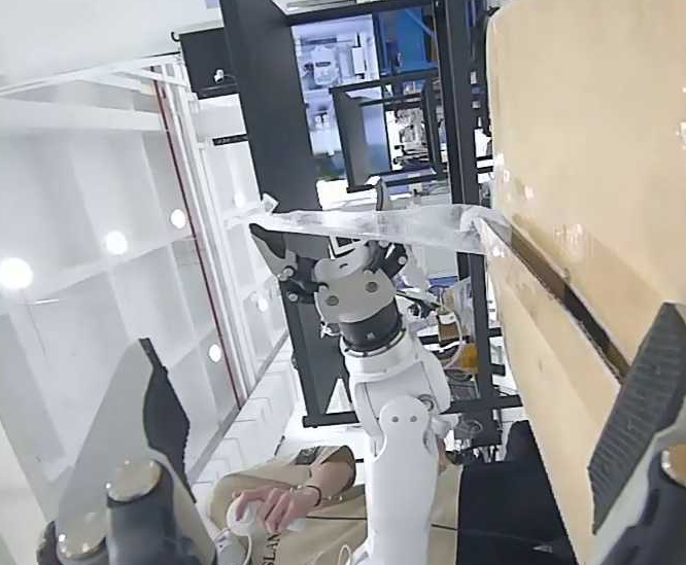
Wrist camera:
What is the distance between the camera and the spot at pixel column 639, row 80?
10.8 cm
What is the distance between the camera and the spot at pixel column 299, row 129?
99.2 cm
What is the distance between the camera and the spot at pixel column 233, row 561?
96.6 cm
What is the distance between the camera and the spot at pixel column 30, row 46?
366.9 cm
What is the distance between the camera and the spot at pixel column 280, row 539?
96.0 cm
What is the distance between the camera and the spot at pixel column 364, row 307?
46.5 cm
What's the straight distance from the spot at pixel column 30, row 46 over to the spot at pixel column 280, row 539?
397.4 cm
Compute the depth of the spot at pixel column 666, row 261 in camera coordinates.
10.4 cm
